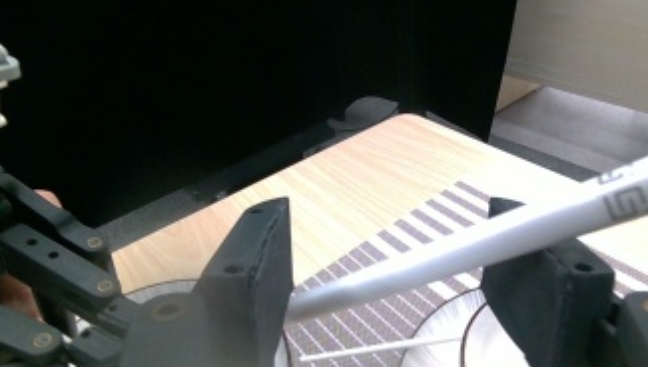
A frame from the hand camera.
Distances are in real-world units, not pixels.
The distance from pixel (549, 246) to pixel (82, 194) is 133.0 centimetres.
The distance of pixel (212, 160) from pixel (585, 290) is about 142.9 centimetres.
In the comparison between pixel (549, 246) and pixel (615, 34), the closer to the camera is pixel (549, 246).
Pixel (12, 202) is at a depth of 17.2 centimetres.
